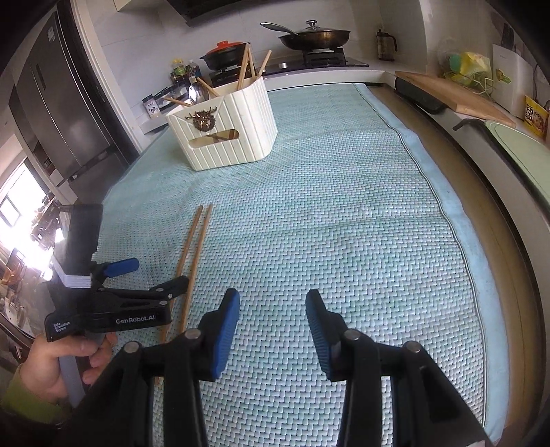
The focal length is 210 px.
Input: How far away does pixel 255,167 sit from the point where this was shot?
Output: Roughly 32.6cm.
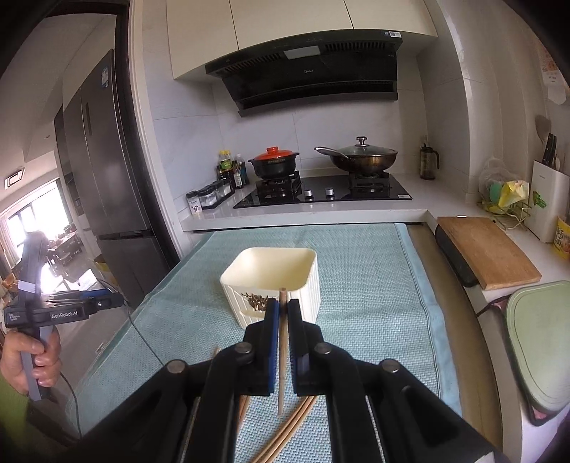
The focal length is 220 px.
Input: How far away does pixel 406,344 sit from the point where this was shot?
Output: Roughly 31.8cm.
